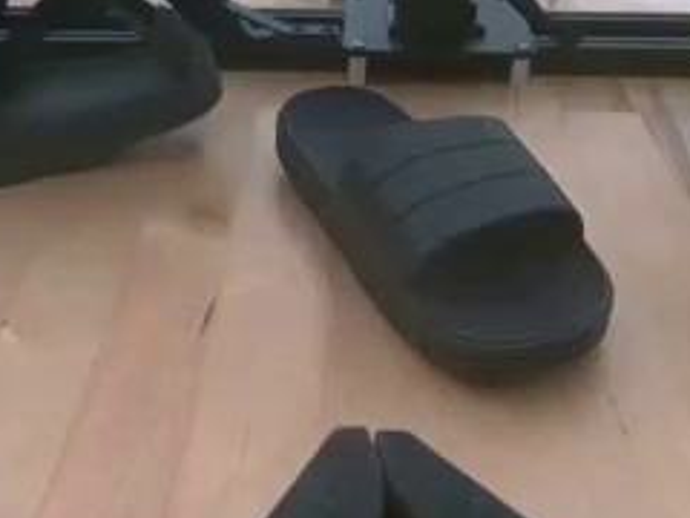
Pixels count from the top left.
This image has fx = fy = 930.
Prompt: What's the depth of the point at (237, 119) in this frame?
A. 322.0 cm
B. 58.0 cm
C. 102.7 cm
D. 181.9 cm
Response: B. 58.0 cm

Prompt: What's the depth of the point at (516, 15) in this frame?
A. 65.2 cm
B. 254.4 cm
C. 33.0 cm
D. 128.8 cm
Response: A. 65.2 cm

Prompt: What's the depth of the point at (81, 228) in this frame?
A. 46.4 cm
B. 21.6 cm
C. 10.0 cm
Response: A. 46.4 cm

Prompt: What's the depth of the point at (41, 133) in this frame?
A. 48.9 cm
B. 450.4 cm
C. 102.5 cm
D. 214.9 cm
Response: A. 48.9 cm

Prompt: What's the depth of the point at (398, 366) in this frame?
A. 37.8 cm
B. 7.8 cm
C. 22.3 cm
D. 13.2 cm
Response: A. 37.8 cm

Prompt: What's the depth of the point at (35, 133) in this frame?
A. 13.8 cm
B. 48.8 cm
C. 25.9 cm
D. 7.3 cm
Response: B. 48.8 cm

